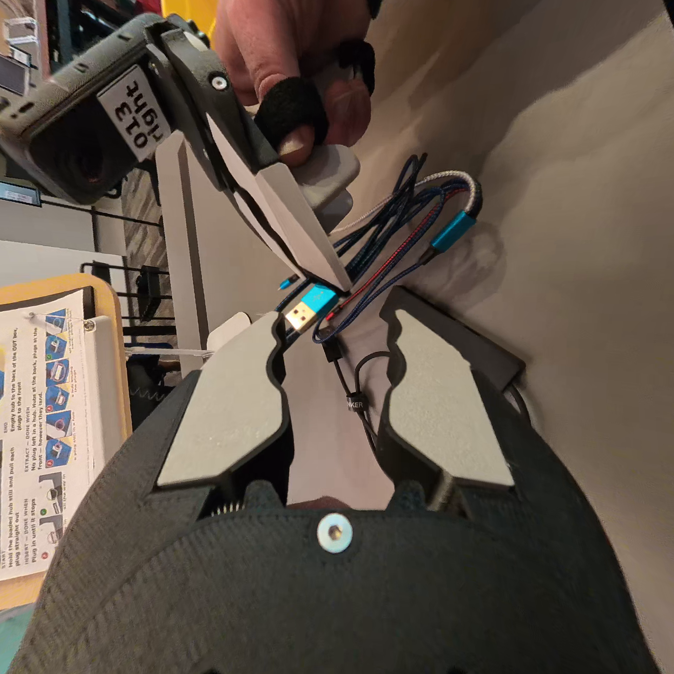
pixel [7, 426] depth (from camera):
0.304 meters
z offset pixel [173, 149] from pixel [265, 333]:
0.504 meters
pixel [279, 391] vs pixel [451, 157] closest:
pixel [279, 391]
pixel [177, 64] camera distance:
0.126 meters
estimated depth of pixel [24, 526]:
0.288 meters
